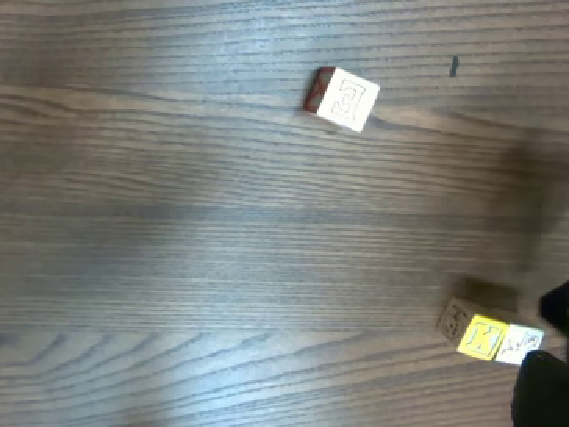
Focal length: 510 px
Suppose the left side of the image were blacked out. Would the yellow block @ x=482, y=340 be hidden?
no
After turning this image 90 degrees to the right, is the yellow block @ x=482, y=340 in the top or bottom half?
bottom
